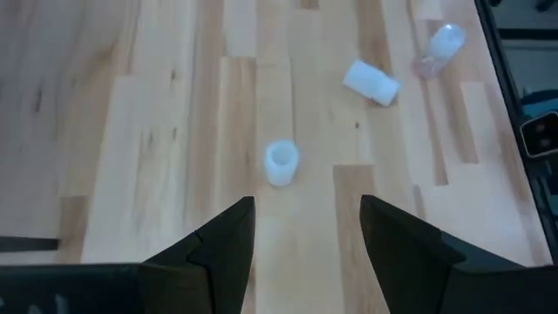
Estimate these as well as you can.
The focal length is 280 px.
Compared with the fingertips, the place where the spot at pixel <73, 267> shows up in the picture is lower.
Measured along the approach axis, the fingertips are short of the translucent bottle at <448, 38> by 10 inches.
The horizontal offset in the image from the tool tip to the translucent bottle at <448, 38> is 7 inches right.
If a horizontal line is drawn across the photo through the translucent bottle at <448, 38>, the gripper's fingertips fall below it.
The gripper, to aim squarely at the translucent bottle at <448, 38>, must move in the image up.
